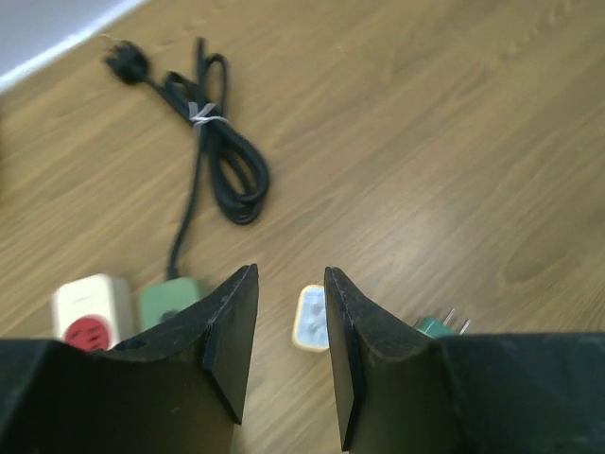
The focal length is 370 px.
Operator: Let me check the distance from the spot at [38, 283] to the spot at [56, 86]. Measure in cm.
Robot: Just about 20 cm.
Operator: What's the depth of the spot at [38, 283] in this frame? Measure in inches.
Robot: The camera is 12 in from the spot at [38, 283].
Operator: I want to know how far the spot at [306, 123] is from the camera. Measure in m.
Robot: Depth: 0.34 m.
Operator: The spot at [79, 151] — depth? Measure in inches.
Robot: About 14 in.
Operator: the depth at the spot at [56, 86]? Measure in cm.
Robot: 37 cm, roughly.
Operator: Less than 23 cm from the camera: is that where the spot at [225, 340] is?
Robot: Yes
